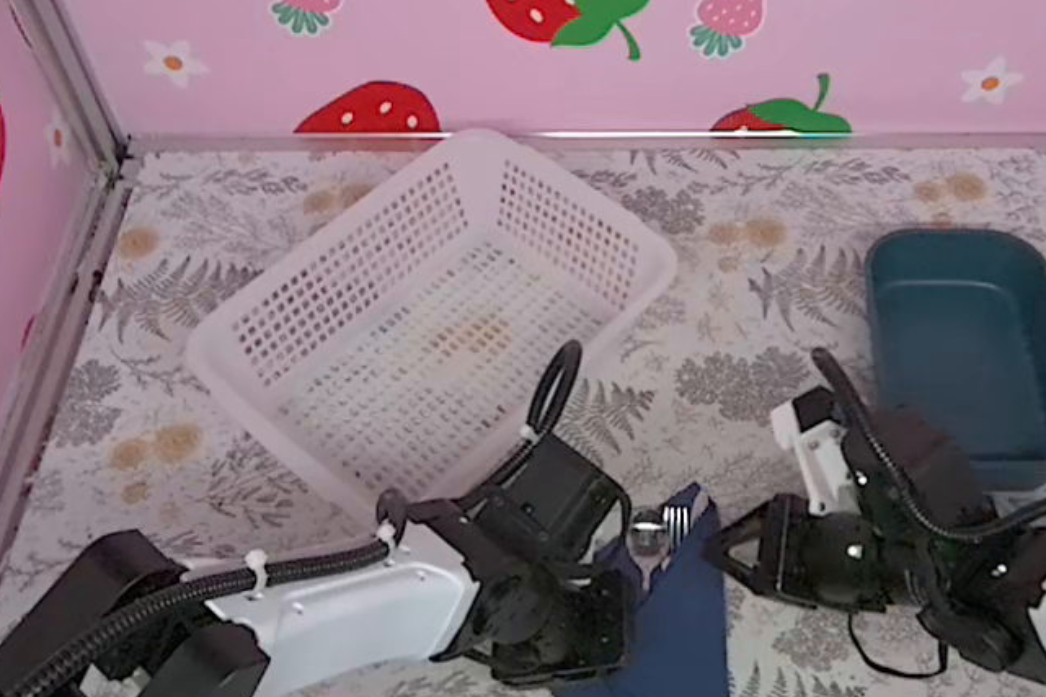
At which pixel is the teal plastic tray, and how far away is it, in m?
(975, 348), 1.108 m
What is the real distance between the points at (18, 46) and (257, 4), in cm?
22.7
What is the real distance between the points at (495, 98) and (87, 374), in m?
0.473
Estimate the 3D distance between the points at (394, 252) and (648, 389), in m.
0.266
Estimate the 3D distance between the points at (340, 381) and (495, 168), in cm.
24.0
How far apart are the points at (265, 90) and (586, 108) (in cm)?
33.1
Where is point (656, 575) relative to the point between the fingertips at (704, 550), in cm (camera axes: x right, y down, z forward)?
-3.2, 3.7, 7.3
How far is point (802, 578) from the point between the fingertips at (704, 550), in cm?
10.3
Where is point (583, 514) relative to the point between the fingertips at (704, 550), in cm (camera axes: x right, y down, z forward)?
-8.5, -5.1, -11.5
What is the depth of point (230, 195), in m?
1.202
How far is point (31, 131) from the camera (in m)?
1.166
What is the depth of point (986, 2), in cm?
115.0
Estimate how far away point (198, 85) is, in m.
1.224
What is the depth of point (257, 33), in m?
1.170
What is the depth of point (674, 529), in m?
0.959
